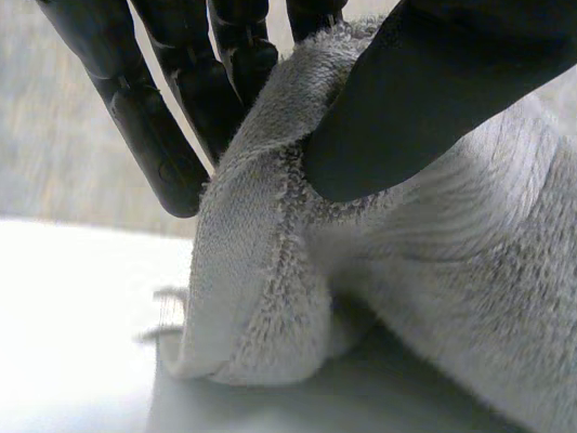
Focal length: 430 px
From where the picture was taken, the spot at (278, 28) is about 22.4 inches away.
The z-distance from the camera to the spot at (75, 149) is 22.4 inches.
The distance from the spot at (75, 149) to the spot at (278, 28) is 12.5 inches.
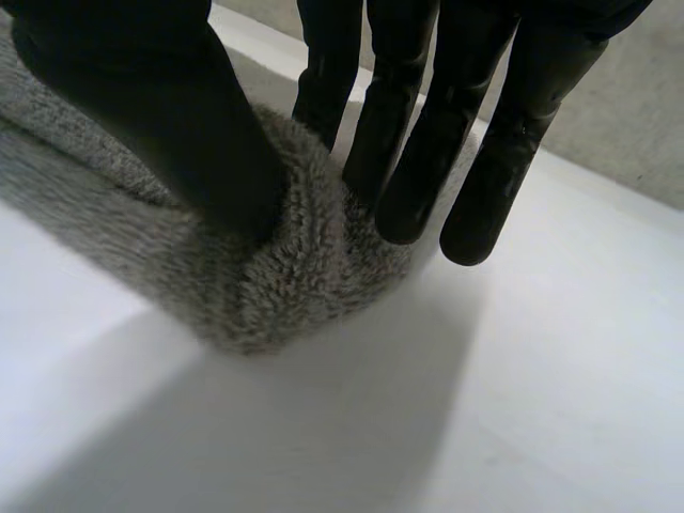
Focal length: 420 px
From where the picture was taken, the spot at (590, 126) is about 21.3 inches away.
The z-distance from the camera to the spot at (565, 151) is 22.2 inches.
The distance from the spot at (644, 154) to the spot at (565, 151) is 3.5 inches.
